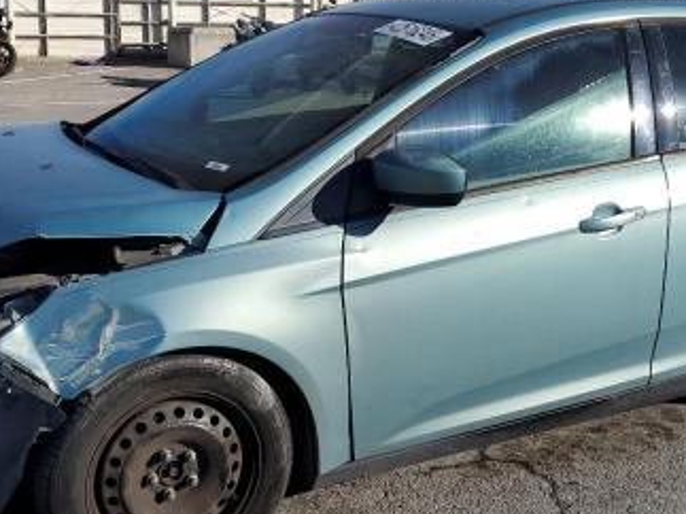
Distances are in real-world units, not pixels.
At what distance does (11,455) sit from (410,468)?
159cm

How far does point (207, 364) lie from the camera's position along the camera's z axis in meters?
3.24

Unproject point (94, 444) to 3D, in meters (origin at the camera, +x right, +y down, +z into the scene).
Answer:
(-0.67, 0.51, 3.14)

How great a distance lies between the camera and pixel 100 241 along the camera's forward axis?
3.31 metres

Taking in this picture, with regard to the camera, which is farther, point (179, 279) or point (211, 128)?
point (211, 128)

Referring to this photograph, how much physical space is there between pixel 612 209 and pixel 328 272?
1049 mm

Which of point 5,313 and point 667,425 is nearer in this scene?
point 5,313

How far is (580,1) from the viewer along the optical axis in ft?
13.5

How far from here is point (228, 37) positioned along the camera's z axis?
78.0 ft

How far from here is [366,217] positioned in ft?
11.4

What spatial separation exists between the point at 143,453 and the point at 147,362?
0.28m

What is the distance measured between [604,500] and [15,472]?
1.98 meters

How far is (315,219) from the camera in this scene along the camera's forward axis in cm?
342

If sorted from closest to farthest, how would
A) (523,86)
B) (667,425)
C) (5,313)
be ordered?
(5,313) → (523,86) → (667,425)

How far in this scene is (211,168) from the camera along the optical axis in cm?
365

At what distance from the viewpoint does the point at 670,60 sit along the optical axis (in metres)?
4.11

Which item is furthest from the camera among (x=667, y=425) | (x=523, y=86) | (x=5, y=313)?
(x=667, y=425)

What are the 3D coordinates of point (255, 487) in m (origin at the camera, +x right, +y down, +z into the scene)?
(-0.25, 0.67, 3.41)

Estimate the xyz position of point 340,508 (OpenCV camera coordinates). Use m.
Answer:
(-0.01, 0.84, 3.89)

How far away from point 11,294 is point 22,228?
7.3 inches

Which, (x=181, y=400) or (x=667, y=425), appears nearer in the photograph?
(x=181, y=400)

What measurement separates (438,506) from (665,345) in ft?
3.21

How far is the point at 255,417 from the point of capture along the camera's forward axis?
334cm
